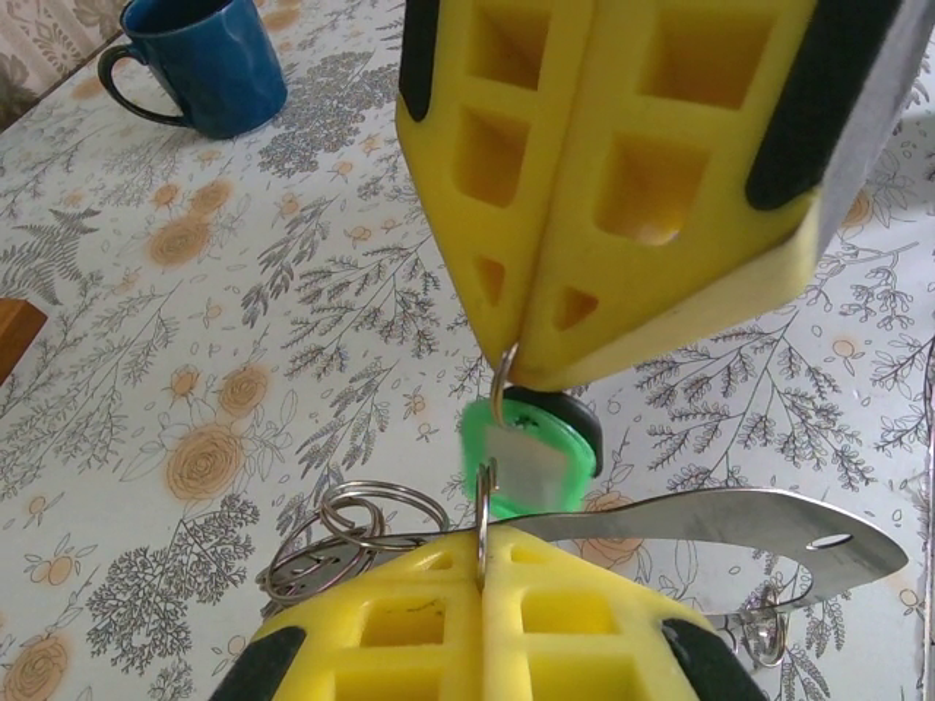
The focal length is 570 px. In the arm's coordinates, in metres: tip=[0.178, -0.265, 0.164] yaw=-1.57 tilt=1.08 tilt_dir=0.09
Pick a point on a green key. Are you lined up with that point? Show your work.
Green key: at (523, 456)
Going straight down, the gripper lands at: (547, 670)
Offset right in the image ≈ 0.009 m (measured in the arm's xy plane; from this camera angle, the point appears left of the landing spot)
Offset up in the image ≈ 0.013 m
Image right, in the arm's axes = (cos(yaw), sin(yaw)) = (cos(-1.57), sin(-1.57)) = (0.001, -1.000)
Image up, in the arm's axes = (-sin(yaw), cos(yaw)) = (1.000, 0.001)
Move = offset right × image right + offset up × image up = 0.009 × (0.001, -1.000) + 0.013 × (1.000, 0.001) = (0.013, -0.009) m
Target = tip + move = (0.178, -0.265) + (0.013, -0.009) = (0.191, -0.274) m
Distance to move = √(0.013² + (-0.009)²) = 0.016 m
Lined up (within 0.02 m)? 0.016 < 0.02, so yes
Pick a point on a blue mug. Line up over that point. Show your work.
Blue mug: at (197, 66)
Going straight down, the gripper lands at: (547, 670)
Offset right in the image ≈ -0.202 m
Offset up in the image ≈ 0.354 m
Image right, in the arm's axes = (cos(yaw), sin(yaw)) = (cos(-1.57), sin(-1.57)) = (0.001, -1.000)
Image up, in the arm's axes = (-sin(yaw), cos(yaw)) = (1.000, 0.001)
Move = offset right × image right + offset up × image up = -0.202 × (0.001, -1.000) + 0.354 × (1.000, 0.001) = (0.354, 0.202) m
Target = tip + move = (0.178, -0.265) + (0.354, 0.202) = (0.532, -0.063) m
Distance to move = √(0.354² + 0.202²) = 0.408 m
Lined up already (within 0.02 m)? 0.408 ≥ 0.02, so no
